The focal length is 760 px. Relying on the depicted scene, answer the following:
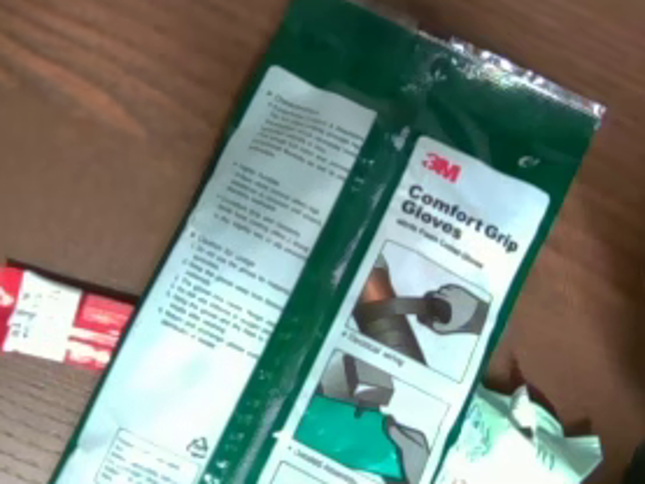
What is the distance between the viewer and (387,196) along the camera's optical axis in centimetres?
30.6

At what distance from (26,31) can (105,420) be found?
0.541ft

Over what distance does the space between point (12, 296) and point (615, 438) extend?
26.6cm

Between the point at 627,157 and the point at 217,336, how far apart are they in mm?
207

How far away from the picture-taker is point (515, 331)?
1.115 ft

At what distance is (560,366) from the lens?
0.343 m

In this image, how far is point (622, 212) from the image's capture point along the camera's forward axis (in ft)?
1.163

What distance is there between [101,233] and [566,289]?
0.205 metres

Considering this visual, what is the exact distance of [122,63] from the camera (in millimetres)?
316

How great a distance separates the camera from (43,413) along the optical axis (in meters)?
0.299

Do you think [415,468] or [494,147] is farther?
[494,147]

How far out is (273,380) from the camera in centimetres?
29.3

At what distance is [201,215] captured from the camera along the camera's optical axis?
0.300m

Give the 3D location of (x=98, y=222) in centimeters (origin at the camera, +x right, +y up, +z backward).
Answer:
(-9.3, 0.8, -30.9)

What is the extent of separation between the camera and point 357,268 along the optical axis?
11.85 inches

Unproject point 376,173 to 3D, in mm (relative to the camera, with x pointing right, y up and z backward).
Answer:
(21, 28, -307)

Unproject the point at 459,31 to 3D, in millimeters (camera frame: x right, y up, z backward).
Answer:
(62, 97, -347)

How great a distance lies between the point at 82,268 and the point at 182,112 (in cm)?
7.8
